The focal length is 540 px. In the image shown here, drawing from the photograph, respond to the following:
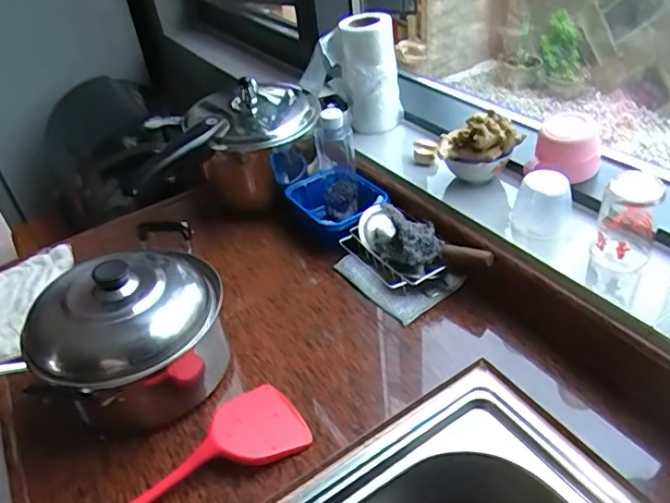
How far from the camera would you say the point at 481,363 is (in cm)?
63.2

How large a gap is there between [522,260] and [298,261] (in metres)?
0.317

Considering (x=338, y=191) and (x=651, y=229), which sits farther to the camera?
(x=338, y=191)

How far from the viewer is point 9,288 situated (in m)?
0.845

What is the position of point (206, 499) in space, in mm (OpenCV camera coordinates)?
(-128, 248, 537)

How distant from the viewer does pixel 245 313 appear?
722 mm

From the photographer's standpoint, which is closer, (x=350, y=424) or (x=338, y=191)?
(x=350, y=424)

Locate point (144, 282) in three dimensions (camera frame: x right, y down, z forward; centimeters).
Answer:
(-21.3, 3.5, 60.0)

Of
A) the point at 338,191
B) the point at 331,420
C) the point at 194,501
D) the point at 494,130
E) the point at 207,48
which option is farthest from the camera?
the point at 207,48

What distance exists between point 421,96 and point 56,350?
77.4 cm

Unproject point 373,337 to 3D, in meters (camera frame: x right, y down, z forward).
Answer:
(0.049, 0.110, 0.684)

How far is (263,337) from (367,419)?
0.180m

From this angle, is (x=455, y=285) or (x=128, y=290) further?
(x=455, y=285)

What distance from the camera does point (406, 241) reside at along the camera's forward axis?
0.694 meters

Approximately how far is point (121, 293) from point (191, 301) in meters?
0.077

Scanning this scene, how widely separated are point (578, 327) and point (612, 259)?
0.094 metres

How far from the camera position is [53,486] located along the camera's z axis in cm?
56.9

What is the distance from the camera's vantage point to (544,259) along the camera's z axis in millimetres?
685

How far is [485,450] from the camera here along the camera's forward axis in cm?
58.1

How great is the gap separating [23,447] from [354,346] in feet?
1.275

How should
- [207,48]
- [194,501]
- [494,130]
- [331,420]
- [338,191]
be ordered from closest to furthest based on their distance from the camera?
[194,501], [331,420], [494,130], [338,191], [207,48]

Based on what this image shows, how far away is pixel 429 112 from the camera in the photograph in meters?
1.054

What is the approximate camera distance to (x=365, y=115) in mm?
902
